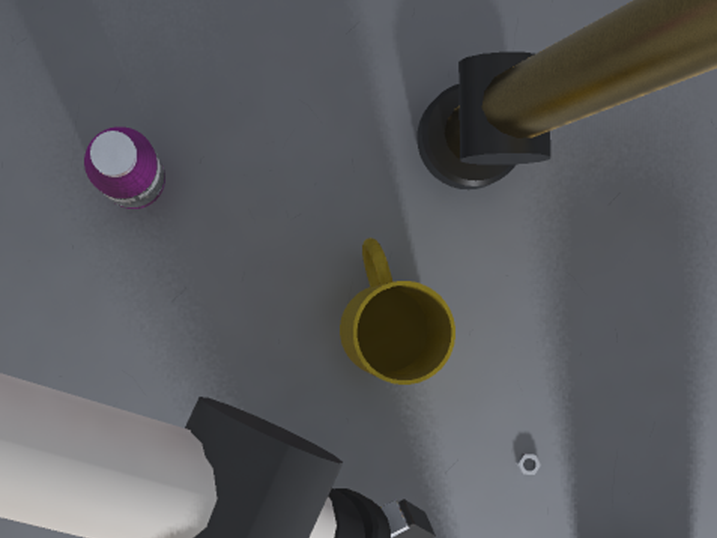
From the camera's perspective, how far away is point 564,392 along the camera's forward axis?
0.95 m

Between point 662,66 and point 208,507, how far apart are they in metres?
0.31

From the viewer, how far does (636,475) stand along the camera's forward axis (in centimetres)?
95.7

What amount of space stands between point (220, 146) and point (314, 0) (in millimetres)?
144

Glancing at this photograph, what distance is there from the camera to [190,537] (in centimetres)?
54.1

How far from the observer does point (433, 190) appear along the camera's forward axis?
0.95 m

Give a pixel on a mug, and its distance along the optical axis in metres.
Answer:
(396, 325), 0.938 metres

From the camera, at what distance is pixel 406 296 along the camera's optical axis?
0.94m

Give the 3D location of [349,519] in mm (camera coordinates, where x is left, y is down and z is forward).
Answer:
(5, 142, 658)

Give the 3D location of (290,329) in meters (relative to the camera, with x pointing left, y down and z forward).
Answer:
(0.055, 0.049, 0.933)

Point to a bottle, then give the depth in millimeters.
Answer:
(125, 167), 778 millimeters

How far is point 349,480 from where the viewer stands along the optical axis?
93.3 centimetres

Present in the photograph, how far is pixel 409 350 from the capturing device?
36.92 inches

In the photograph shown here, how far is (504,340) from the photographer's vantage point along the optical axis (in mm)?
950
